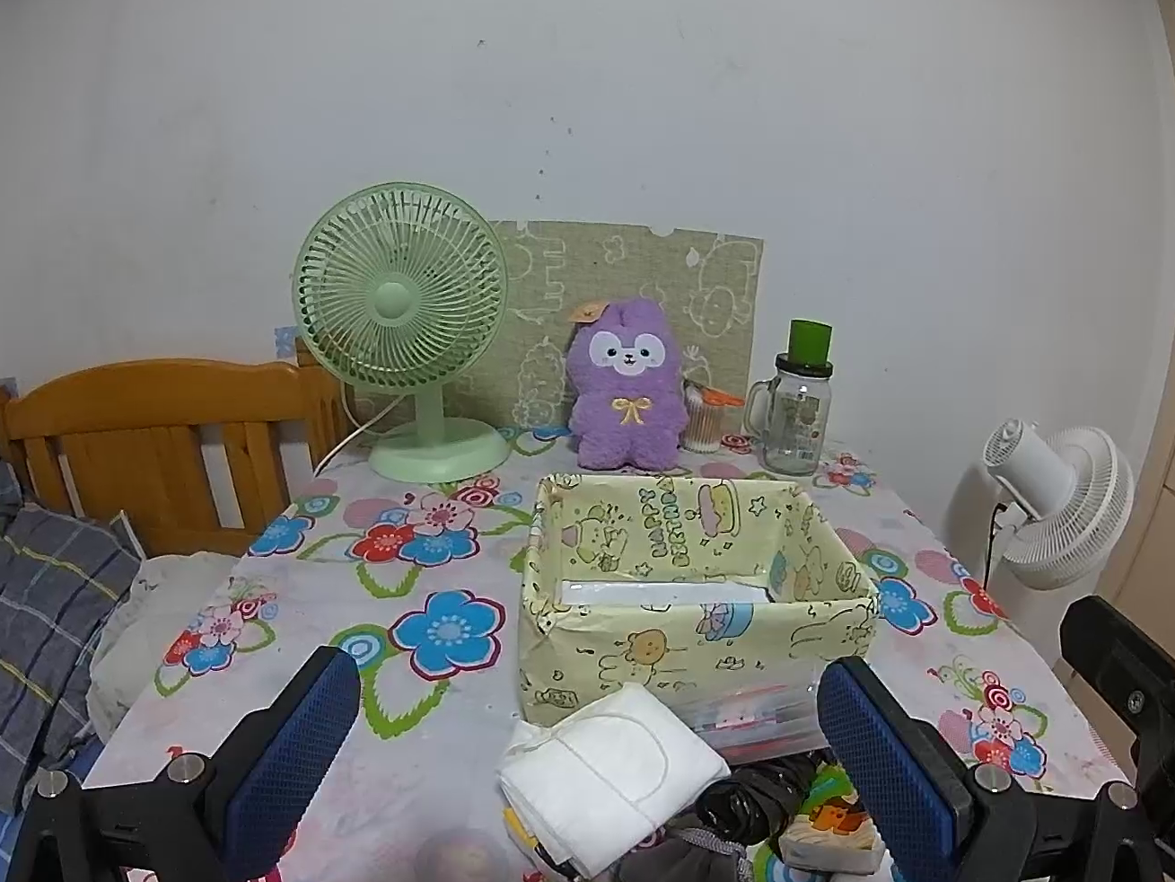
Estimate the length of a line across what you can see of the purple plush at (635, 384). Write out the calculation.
Real size ≈ 12.6 cm
Edge pixels: (575, 387), (680, 382)
Apparent size = √((680 - 575)² + (387 - 382)²) = 105 px
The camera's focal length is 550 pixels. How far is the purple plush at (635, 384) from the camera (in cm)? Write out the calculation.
Depth = focal length × real size / apparent size = 550 × 12.6 / 105 = 66.0 cm
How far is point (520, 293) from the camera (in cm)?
69.0
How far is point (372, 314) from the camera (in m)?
0.47
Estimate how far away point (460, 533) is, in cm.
50.7
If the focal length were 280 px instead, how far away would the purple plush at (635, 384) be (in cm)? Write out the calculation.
Depth = focal length × real size / apparent size = 280 × 12.6 / 105 = 33.6 cm
